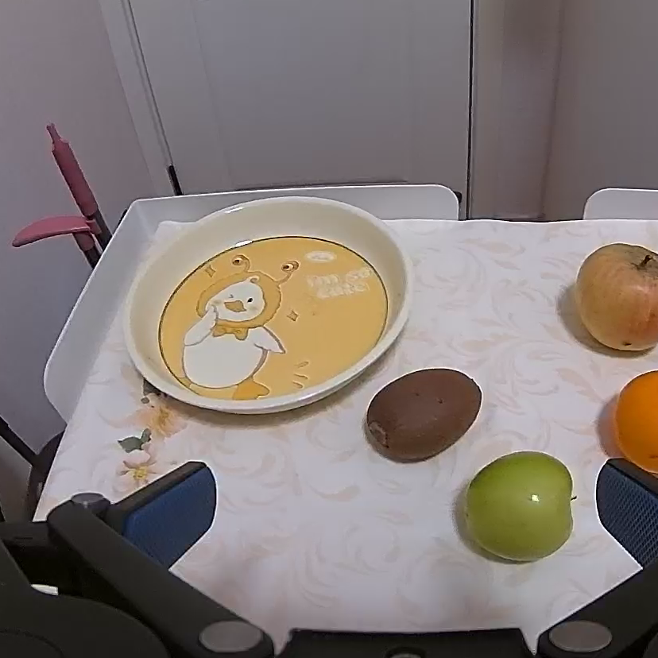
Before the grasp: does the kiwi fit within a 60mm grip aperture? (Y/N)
Y
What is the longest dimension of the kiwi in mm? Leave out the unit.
69
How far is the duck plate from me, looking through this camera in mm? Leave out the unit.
420
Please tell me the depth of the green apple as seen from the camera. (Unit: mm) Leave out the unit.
269
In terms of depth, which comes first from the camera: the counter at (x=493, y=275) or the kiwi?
kiwi
